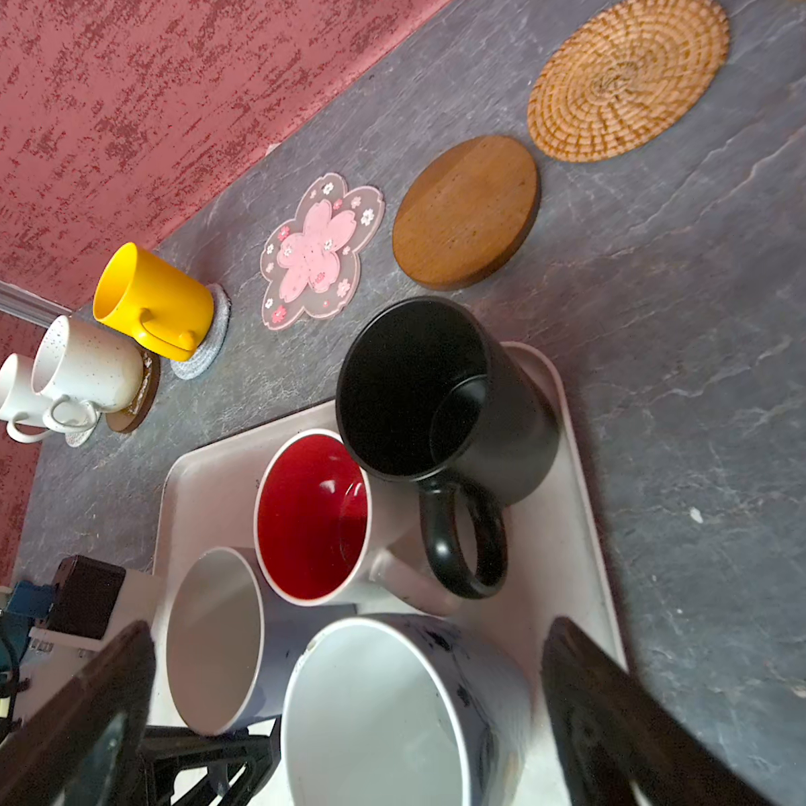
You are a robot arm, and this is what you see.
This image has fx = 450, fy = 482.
Between the black mug near (446, 421) and the tray near (558, 583), the closer to the fingers is the tray.
